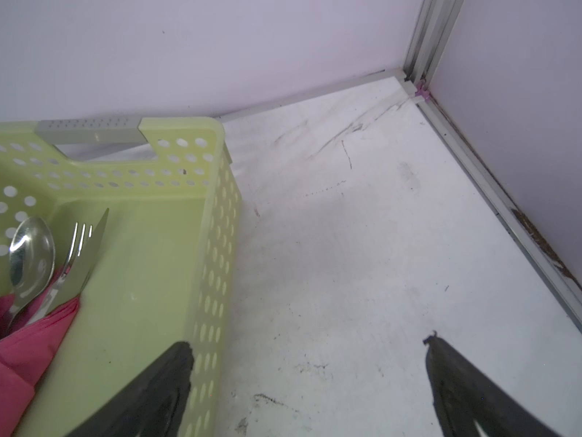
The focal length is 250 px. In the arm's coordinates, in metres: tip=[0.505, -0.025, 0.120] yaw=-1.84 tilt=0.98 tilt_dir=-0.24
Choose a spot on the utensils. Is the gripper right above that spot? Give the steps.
Utensils: pixel (50, 261)
Where the gripper would land: (310, 355)
Error right in the image ≈ -0.222 m
Error up in the image ≈ 0.068 m
Image right, in the arm's axes = (cos(yaw), sin(yaw)) = (cos(-1.84), sin(-1.84)) = (-0.266, -0.964)
Image up, in the arm's axes = (-sin(yaw), cos(yaw)) = (0.964, -0.266)
Move = error right · image right + error up · image up = -0.222 · (-0.266, -0.964) + 0.068 · (0.964, -0.266) = (0.125, 0.196) m
Goal = tip + move = (0.505, -0.025) + (0.125, 0.196) = (0.630, 0.171) m
Distance to move = √(0.125² + 0.196²) = 0.232 m
Lined up (within 0.02 m)? 0.232 ≥ 0.02, so no
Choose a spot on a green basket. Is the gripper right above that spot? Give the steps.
Green basket: pixel (171, 181)
Where the gripper would land: (310, 355)
Error right in the image ≈ -0.124 m
Error up in the image ≈ 0.132 m
Image right, in the arm's axes = (cos(yaw), sin(yaw)) = (cos(-1.84), sin(-1.84)) = (-0.266, -0.964)
Image up, in the arm's axes = (-sin(yaw), cos(yaw)) = (0.964, -0.266)
Move = error right · image right + error up · image up = -0.124 · (-0.266, -0.964) + 0.132 · (0.964, -0.266) = (0.160, 0.084) m
Goal = tip + move = (0.505, -0.025) + (0.160, 0.084) = (0.665, 0.059) m
Distance to move = √(0.160² + 0.084²) = 0.181 m
Lined up (within 0.02 m)? 0.181 ≥ 0.02, so no
